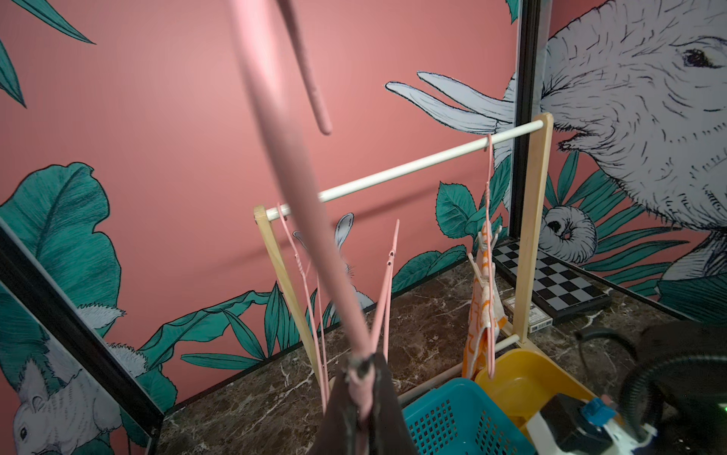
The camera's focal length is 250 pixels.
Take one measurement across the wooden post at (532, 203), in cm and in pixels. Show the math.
Physical size ≈ 43.5 cm
Edge pixels: (518, 335), (543, 113)
Apparent size = √((543 - 518)² + (335 - 113)²) = 223 px
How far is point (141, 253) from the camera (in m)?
0.516
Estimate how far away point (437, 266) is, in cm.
87.1
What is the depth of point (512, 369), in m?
0.502
